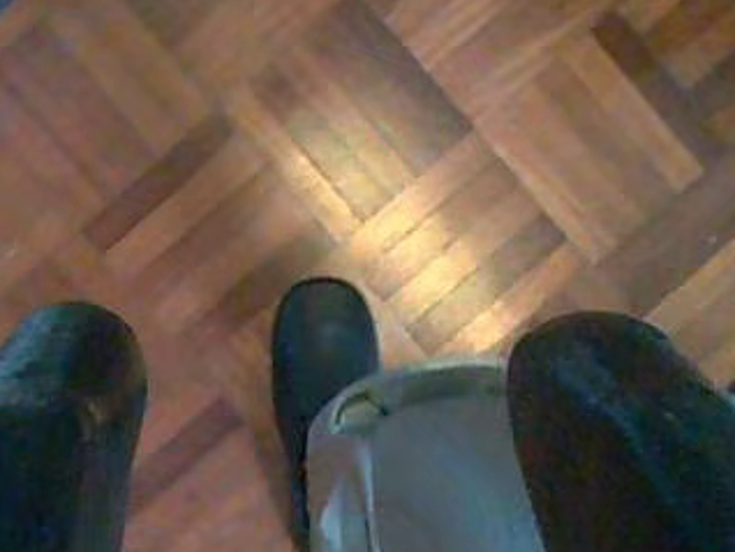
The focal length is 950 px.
Estimate the camera's range to point x=634, y=93. 657 mm, roughly.
In this image, is point x=294, y=373 over 300 mm away from the camera? Answer yes or no. Yes
If you measured straight from point x=502, y=197 to point x=294, y=373 with a ruler, what would you get? I'd say 183 mm.
How far is point x=634, y=93 located from point x=109, y=197? Close to 359 mm.
Judge whether point x=502, y=197 lies more than 500 mm away from the camera. Answer yes or no. Yes
Roughly how far is point x=722, y=324 from point x=699, y=289 in the actual scene? Best guess: 30 mm.
Please report the distance between the lens and point x=722, y=324. 670 mm from the camera.
